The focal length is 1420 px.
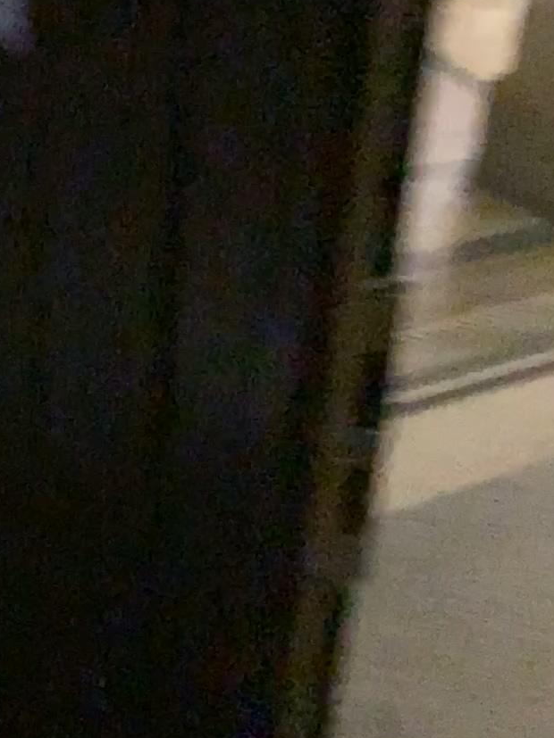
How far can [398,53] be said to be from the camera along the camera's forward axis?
0.72 meters

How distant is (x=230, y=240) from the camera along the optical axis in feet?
2.80

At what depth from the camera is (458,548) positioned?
257 cm

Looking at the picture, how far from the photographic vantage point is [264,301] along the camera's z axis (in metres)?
0.82

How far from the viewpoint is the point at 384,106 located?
72cm

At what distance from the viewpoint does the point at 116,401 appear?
1.02 m

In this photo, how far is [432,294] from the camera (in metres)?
3.50

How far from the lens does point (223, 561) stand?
0.95 meters

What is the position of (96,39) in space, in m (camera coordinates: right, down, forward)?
(-0.12, -0.22, 0.94)

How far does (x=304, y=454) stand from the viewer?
0.81 m
